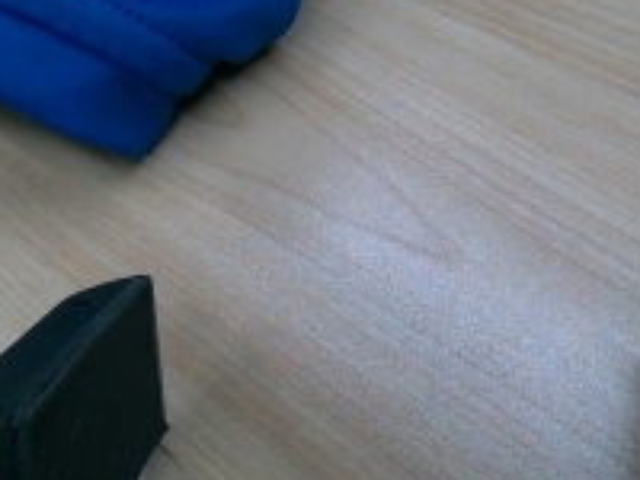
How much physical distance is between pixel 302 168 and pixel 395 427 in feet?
0.167

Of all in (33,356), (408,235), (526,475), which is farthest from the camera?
(408,235)

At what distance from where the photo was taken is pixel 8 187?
132mm

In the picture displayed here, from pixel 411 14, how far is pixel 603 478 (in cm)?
9.9

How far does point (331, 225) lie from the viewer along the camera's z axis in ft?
0.398

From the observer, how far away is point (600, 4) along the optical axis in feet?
0.474

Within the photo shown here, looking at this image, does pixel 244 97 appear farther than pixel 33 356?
Yes

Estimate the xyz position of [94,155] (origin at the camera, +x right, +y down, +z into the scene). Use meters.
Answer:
(-0.042, -0.016, 0.135)

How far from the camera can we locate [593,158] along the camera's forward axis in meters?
0.124

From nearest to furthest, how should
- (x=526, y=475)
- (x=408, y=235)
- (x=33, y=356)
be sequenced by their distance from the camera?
(x=33, y=356)
(x=526, y=475)
(x=408, y=235)

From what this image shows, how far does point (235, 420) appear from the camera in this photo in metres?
0.105

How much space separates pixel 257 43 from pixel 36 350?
83 millimetres

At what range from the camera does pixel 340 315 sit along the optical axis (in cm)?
11.2

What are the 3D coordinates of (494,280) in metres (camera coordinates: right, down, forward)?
(0.029, 0.007, 0.113)

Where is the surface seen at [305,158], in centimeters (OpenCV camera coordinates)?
(-0.2, -1.5, 13.0)

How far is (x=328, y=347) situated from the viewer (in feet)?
0.359

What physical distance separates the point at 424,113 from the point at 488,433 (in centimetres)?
6.2

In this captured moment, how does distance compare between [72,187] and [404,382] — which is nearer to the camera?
[404,382]

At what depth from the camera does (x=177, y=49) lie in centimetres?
12.5

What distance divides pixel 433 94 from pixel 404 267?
3.9 cm

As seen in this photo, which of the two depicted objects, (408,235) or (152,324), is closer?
(152,324)

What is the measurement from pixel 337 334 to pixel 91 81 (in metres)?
0.061

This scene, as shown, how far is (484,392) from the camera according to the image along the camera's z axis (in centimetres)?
10.3
